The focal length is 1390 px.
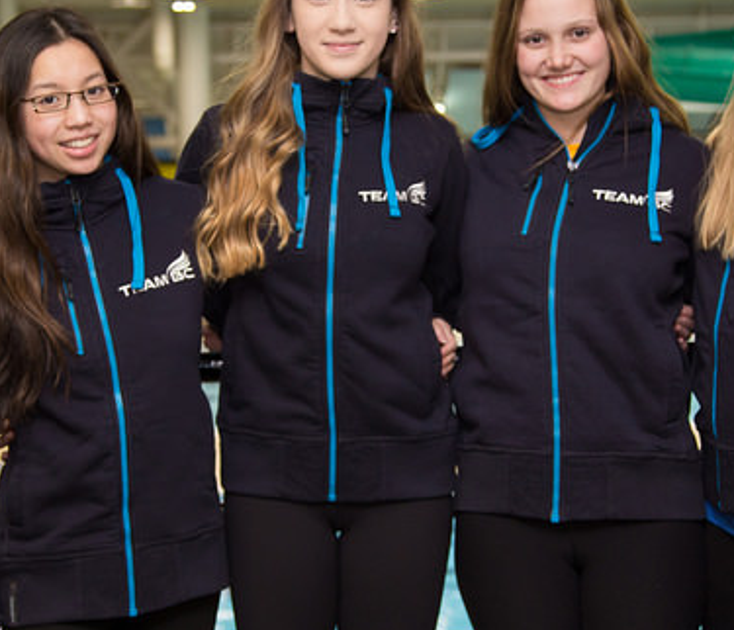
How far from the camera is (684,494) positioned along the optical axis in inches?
69.8

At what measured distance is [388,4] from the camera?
1908mm

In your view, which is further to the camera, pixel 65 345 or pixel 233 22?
pixel 233 22

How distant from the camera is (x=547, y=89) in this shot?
188 cm

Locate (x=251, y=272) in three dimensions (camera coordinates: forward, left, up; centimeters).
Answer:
(185, 15, 5)

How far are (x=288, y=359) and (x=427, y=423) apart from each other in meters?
0.20

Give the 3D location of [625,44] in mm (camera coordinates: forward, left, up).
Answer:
(1896, -352, 369)

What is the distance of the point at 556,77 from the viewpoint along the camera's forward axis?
6.17ft

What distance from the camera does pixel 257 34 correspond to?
195cm

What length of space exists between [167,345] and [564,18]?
0.68 m

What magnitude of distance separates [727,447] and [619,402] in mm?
150

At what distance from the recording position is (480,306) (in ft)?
6.06

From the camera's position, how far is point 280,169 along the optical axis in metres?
1.86

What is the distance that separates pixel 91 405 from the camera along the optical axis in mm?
1781

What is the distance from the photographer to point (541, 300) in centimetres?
180

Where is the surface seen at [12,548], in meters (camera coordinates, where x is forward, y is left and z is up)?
(1.77, 0.44, -0.29)

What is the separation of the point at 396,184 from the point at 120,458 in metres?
0.51

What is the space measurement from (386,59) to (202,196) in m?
0.32

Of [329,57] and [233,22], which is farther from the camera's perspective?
[233,22]

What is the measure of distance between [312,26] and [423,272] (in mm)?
361
